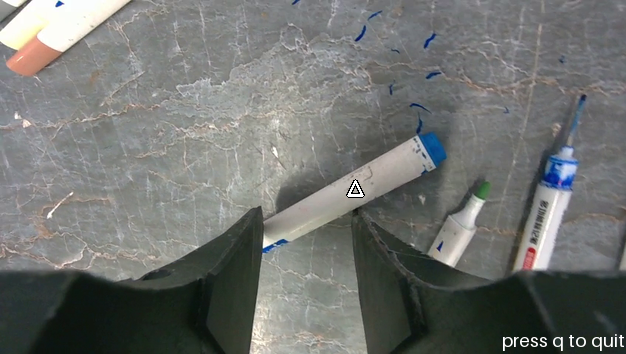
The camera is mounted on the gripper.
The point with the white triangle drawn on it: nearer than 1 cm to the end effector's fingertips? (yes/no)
no
